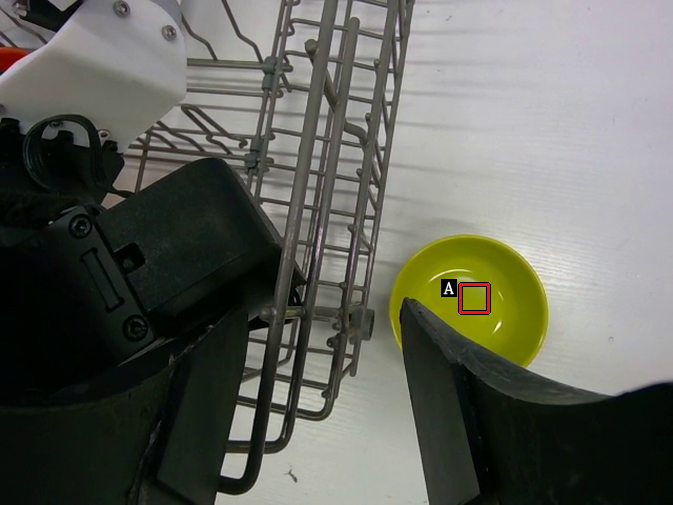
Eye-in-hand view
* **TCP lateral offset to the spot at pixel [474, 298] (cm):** right: 11.9
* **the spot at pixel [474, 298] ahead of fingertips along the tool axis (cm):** 11.2
